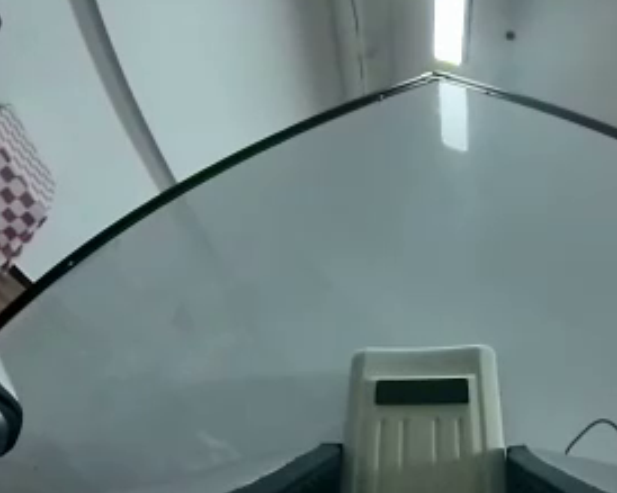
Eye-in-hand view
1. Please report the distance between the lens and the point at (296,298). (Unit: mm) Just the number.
187
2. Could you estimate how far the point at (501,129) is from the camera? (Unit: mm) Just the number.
264
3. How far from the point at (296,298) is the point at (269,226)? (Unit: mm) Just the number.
70
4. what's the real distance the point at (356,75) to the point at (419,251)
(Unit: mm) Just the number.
2876
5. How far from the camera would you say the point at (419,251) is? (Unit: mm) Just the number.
184
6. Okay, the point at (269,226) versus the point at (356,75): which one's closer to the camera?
point at (269,226)
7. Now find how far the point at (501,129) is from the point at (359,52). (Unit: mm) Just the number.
2603
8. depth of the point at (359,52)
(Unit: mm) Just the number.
2468
